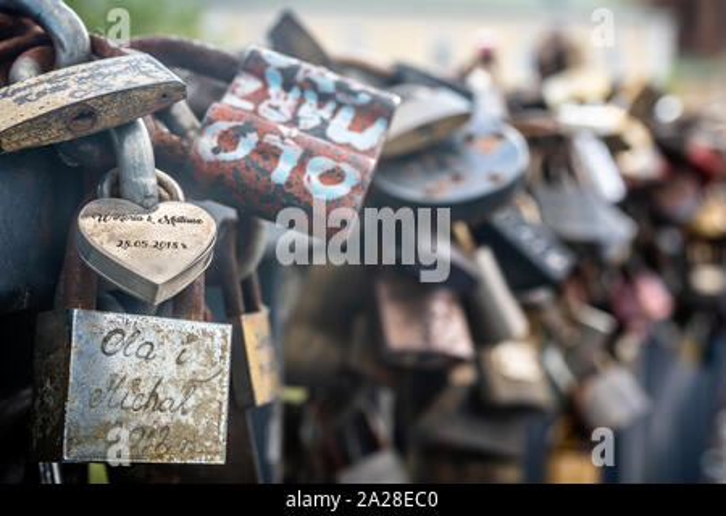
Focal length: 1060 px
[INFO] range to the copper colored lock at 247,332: 333 mm
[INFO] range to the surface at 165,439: 286 mm
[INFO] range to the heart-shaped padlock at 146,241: 279 mm
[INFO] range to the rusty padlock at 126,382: 281 mm
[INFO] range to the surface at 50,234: 305 mm
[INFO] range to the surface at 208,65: 342 mm
